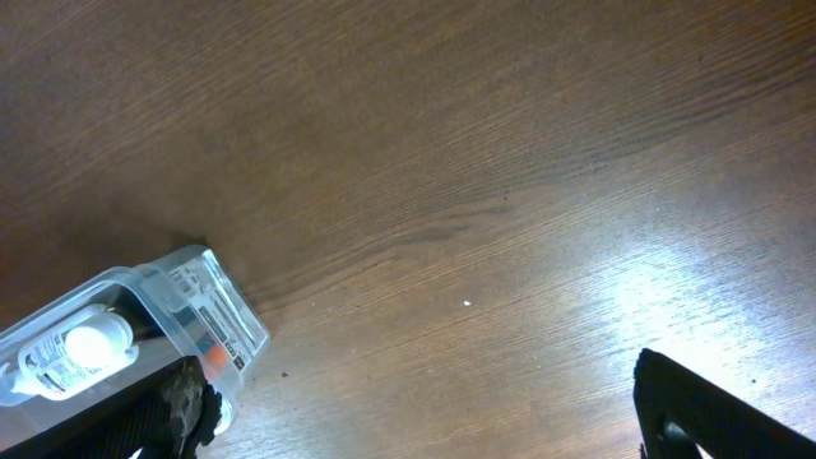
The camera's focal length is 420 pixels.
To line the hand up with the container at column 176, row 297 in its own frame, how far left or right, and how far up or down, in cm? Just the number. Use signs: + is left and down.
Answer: (15.6, 8.8)
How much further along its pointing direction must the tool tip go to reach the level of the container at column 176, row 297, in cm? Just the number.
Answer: 16.2
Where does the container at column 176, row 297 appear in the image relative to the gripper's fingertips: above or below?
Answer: above
